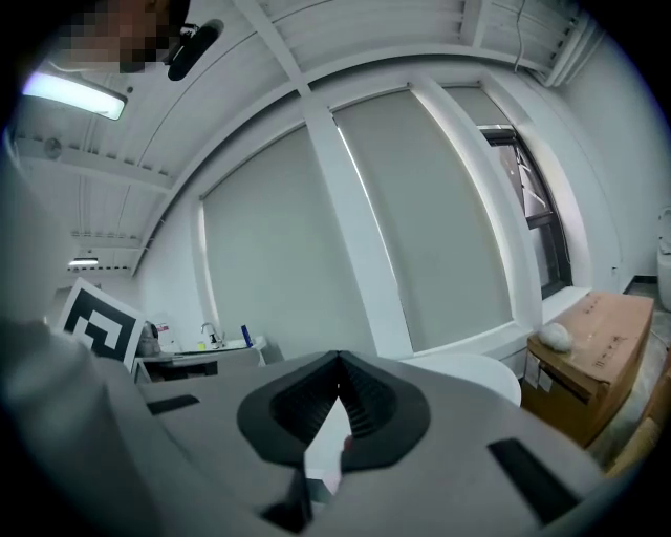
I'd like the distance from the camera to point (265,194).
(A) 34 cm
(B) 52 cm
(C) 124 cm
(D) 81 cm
C
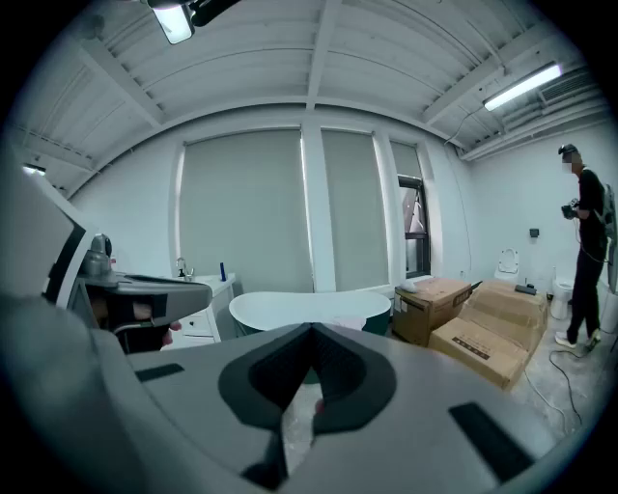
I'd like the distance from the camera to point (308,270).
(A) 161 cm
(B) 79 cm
A
